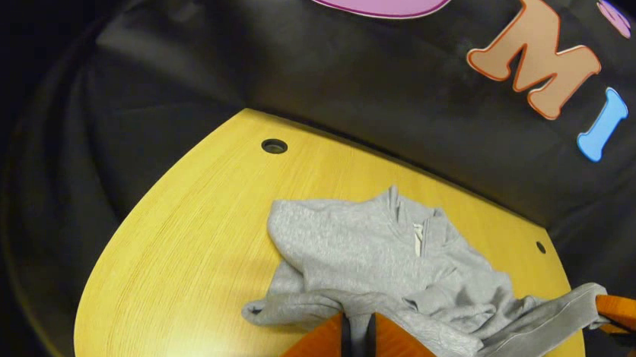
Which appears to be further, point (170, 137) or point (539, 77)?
point (170, 137)

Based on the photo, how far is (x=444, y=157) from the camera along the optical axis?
49.7 cm

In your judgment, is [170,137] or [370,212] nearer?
[370,212]

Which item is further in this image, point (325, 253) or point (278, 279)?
point (325, 253)

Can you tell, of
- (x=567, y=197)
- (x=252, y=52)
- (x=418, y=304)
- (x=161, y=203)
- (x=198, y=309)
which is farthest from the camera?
(x=567, y=197)

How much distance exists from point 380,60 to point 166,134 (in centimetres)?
51.0

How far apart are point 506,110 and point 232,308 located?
0.604 m

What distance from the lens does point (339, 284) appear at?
0.263m

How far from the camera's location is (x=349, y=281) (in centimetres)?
27.1

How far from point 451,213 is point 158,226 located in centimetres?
60.1

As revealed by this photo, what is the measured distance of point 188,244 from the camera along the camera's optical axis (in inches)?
11.19

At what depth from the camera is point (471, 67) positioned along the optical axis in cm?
33.3

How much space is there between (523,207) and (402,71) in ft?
1.925

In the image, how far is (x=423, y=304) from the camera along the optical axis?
0.264m

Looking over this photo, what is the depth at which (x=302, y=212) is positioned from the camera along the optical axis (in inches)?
13.76

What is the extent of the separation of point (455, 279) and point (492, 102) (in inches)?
15.45

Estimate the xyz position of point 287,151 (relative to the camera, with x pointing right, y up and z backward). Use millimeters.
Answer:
(-66, 66, -511)

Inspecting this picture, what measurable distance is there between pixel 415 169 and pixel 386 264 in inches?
15.24

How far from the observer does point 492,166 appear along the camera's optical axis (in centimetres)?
47.4

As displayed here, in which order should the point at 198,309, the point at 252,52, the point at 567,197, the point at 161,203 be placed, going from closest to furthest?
the point at 198,309, the point at 161,203, the point at 252,52, the point at 567,197

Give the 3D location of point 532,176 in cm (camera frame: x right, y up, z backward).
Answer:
(54.6, 3.4, -45.3)

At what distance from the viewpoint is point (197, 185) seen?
1.221 ft

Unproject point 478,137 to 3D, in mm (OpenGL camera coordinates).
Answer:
(333, 116, -435)
